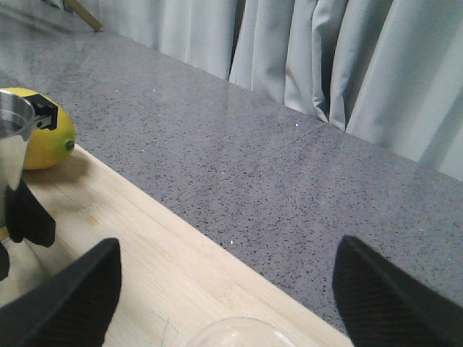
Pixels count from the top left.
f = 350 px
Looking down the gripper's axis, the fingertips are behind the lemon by 6 inches.
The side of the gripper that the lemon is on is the left.
